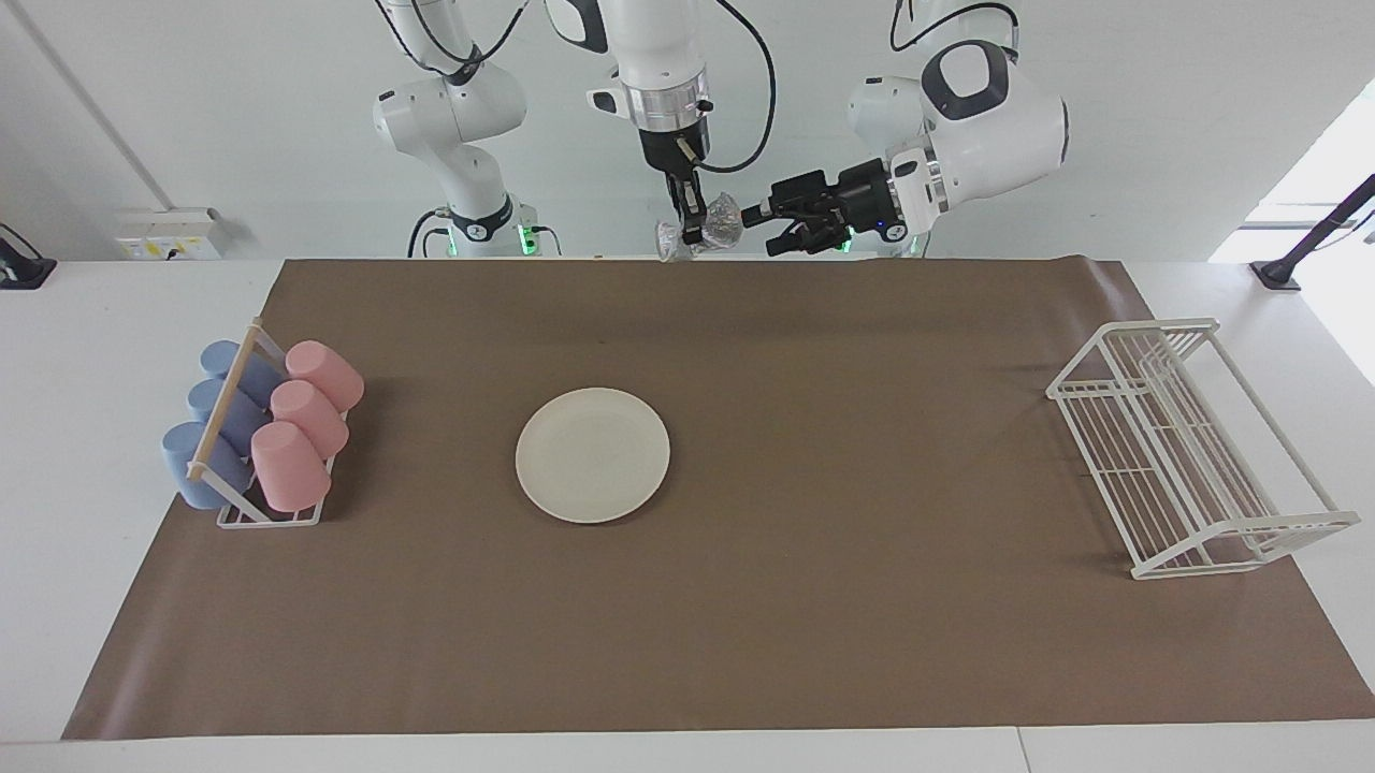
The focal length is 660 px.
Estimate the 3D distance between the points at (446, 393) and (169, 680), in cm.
49.5
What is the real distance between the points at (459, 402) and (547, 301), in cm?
24.7
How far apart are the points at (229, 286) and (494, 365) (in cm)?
53.0
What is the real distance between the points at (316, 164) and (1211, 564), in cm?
208.9
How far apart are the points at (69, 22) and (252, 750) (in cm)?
163.3
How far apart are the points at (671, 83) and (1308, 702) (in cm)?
105.5
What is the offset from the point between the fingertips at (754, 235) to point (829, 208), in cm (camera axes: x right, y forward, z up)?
7.9, -5.7, 1.7
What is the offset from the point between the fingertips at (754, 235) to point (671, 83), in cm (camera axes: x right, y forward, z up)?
-9.7, -17.4, 10.5
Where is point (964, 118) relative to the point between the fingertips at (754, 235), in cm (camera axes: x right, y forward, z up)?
20.7, -11.6, 9.6
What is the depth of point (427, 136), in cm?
109.8
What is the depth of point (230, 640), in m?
0.831
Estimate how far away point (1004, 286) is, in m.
1.216
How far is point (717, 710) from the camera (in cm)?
79.5
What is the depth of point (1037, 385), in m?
1.086
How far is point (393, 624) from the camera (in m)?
0.849
